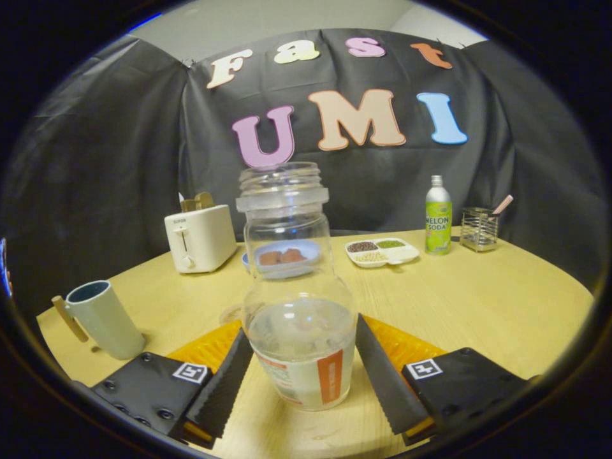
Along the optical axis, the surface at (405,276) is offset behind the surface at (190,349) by 254 mm.
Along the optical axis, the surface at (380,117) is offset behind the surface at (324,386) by 589 mm.
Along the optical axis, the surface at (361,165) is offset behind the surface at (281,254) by 658 mm.
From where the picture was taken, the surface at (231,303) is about 316 mm away.
